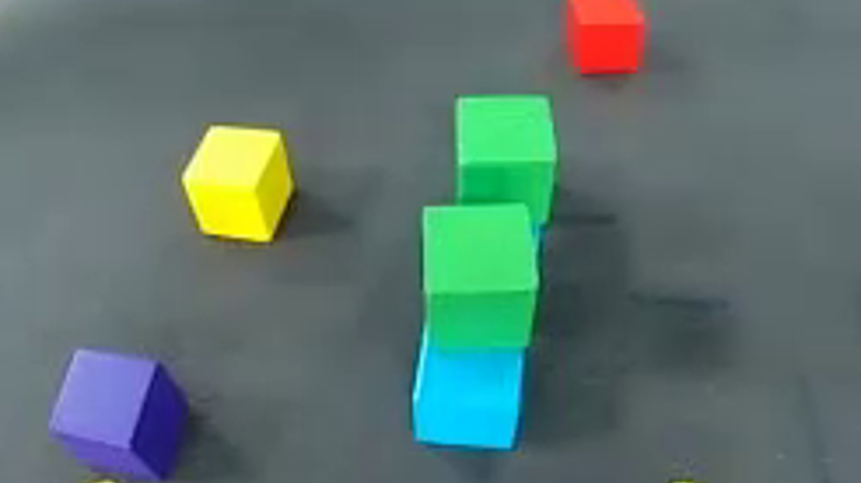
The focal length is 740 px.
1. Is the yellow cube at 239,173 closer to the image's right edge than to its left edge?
No.
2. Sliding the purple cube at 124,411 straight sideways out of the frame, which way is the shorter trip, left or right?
Left.
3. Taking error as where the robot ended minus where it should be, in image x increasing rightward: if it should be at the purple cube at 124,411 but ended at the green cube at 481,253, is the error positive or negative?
Positive.
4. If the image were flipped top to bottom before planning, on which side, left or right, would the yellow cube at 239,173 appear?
Left.
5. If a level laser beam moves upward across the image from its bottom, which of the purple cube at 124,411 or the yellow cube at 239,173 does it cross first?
The purple cube.
